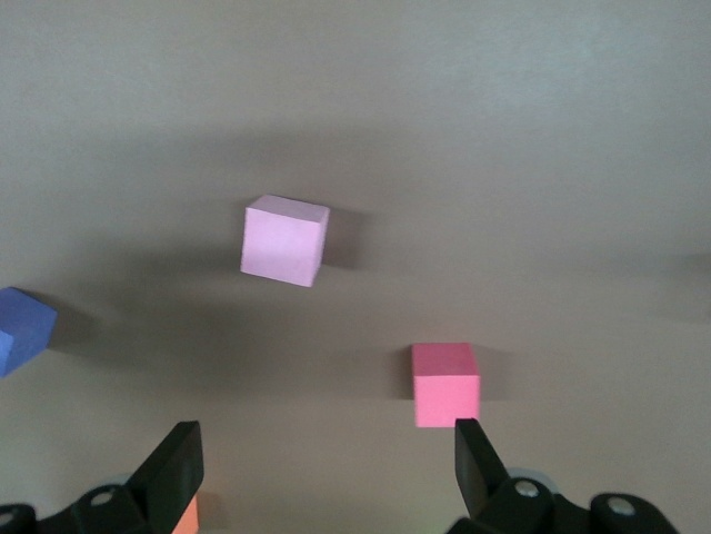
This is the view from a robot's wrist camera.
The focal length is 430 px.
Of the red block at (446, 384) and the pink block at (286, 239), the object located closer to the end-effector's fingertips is the pink block.
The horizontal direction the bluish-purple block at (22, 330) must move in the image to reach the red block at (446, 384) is right.
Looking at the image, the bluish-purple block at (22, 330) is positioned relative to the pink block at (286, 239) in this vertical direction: down.
